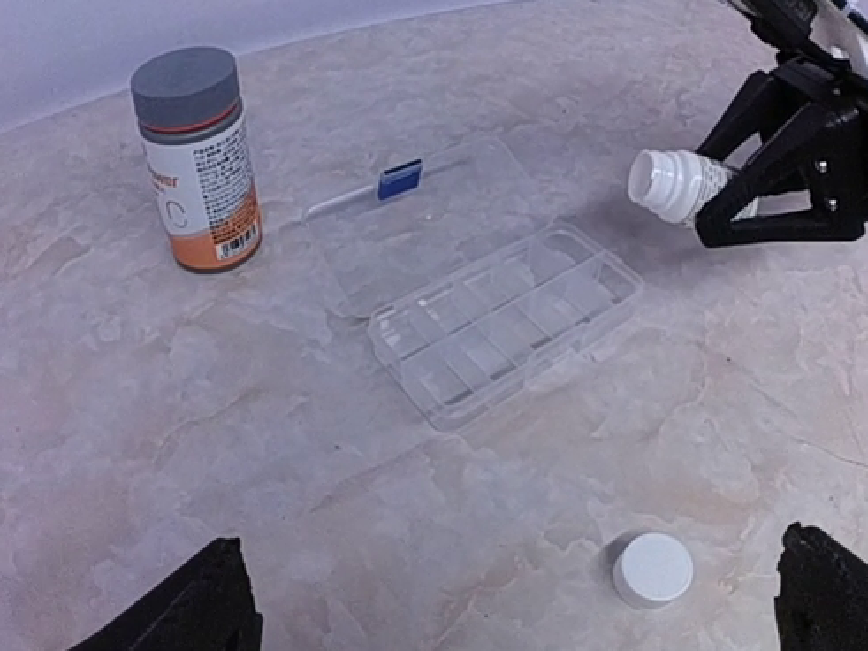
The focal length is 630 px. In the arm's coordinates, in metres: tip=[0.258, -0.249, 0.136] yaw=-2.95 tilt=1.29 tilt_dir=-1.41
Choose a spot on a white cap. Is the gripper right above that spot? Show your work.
White cap: pixel (653, 574)
Going straight down, the gripper lands: below the image
Offset right in the image ≈ 0.066 m
Offset up in the image ≈ 0.041 m
Image right, in the arm's axes = (cos(yaw), sin(yaw)) = (cos(-2.95), sin(-2.95)) = (-0.982, -0.190)
Image up, in the arm's axes = (-sin(yaw), cos(yaw)) = (0.190, -0.982)
Move = offset right × image right + offset up × image up = 0.066 × (-0.982, -0.190) + 0.041 × (0.190, -0.982) = (-0.057, -0.053) m
Goal = tip + move = (0.258, -0.249) + (-0.057, -0.053) = (0.201, -0.302) m
Length of the move = √((-0.057)² + (-0.053)²) = 0.078 m
Lined up (within 0.02 m)? 0.078 ≥ 0.02, so no
